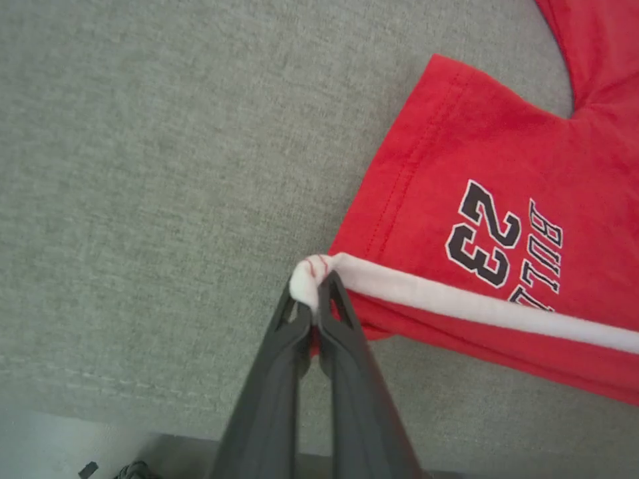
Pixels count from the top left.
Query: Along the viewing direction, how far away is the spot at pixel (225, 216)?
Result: Somewhere near 0.124 m.
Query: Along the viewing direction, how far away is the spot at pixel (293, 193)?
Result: Somewhere near 0.130 m.
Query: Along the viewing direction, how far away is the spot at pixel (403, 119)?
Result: Somewhere near 0.137 m.
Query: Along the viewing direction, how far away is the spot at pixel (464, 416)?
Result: Somewhere near 0.150 m.
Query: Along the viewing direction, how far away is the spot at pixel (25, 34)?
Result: Somewhere near 0.113 m.
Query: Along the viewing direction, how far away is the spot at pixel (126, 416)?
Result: Somewhere near 0.116 m.
